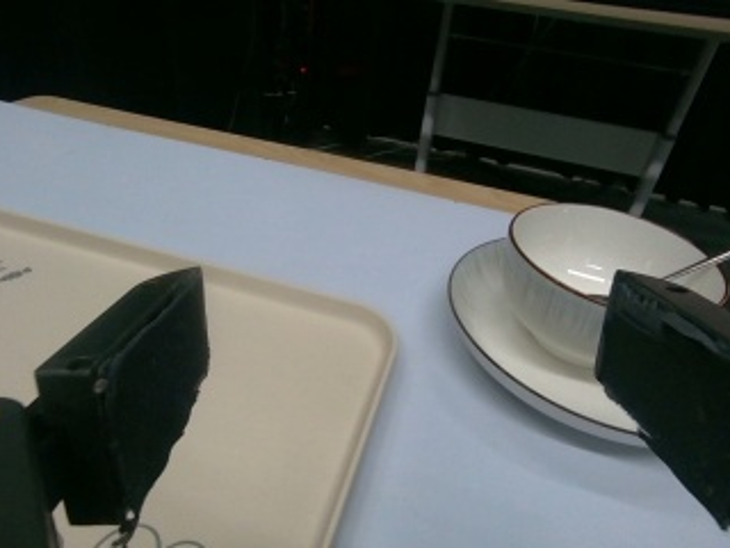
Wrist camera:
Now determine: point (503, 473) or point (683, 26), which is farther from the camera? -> I think point (683, 26).
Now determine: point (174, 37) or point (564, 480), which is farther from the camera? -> I think point (174, 37).
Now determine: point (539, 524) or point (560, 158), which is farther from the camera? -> I think point (560, 158).
